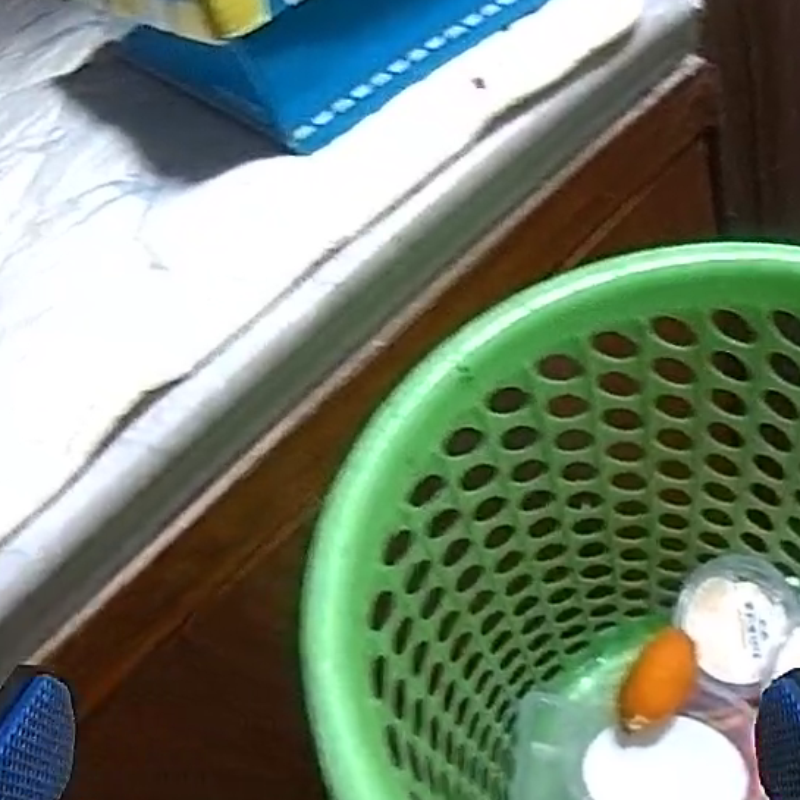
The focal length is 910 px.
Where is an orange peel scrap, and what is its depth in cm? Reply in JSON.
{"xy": [658, 680], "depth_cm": 37.3}
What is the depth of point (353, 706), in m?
0.24
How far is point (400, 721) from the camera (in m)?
0.27
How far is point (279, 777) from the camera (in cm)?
38.3
